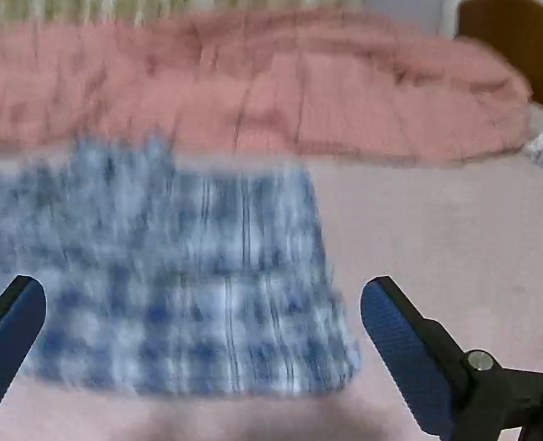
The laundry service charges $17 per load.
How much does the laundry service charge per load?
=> It charges $17 per load.
From the viewpoint of this shot, is the bed at (x=481, y=245) under 40 centimetres away? (Y/N)
=> N
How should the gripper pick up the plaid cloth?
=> Pinch it gently by an edge or corner and lift slowly so it doesn't bunch up.
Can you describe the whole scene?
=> A blue and white plaid piece of cloth lies spread out on a pale pinkish surface that looks like a bed. Behind it is a rumpled, salmon-pink cover. Dark gripper fingers show at the lower left and right edges, and the picture is a bit blurry.
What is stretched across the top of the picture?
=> A rumpled salmon-pink cover
